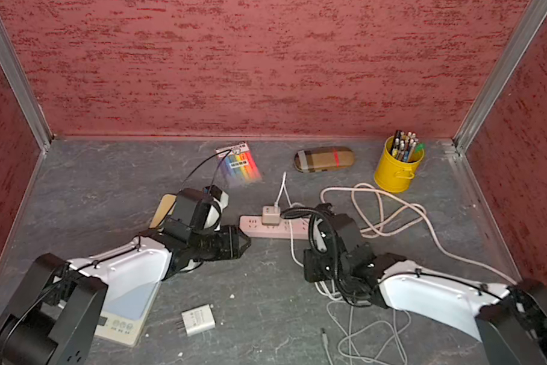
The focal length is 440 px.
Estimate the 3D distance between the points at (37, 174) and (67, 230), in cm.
27.2
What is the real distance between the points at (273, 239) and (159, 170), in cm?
36.2
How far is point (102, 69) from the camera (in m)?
1.088
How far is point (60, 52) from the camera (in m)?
1.051
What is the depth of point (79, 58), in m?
1.060
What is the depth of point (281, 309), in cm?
92.1
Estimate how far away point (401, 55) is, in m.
1.051
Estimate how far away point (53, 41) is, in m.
1.037
